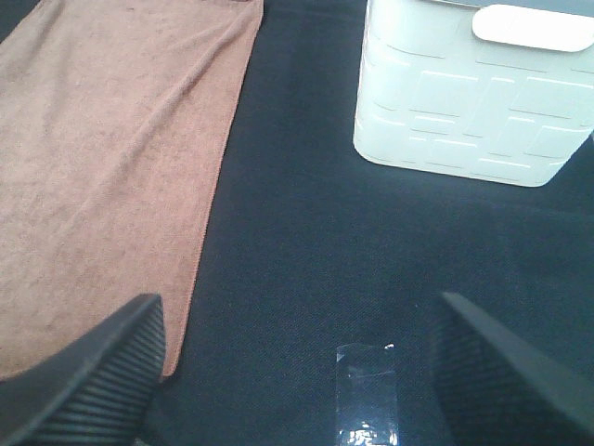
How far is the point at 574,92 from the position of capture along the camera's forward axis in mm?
376

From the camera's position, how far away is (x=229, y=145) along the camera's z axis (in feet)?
1.60

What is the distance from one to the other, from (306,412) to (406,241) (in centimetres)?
17.6

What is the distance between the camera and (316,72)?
57.8 centimetres

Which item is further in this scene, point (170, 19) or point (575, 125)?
point (170, 19)

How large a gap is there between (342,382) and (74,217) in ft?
0.89

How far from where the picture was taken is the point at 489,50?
0.36m

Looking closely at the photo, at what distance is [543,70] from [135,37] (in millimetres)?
477

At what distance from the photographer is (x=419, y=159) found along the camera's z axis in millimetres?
466

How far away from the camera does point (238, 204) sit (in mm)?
441

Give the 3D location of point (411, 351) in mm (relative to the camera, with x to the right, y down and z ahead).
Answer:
(88, 112, 360)

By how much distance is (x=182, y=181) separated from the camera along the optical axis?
0.45m

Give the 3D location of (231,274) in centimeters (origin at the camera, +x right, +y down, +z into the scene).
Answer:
(-5.6, 5.7, 39.3)

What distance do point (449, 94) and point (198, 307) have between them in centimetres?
27.4

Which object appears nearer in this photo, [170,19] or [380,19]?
[380,19]

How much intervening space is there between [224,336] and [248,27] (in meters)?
0.44

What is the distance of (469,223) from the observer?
0.44 meters

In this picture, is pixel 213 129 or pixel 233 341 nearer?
pixel 233 341

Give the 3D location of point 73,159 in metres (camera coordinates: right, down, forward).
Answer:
(-0.221, -0.047, 0.463)

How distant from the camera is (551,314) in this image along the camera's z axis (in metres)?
0.39

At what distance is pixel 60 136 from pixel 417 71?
0.36 meters
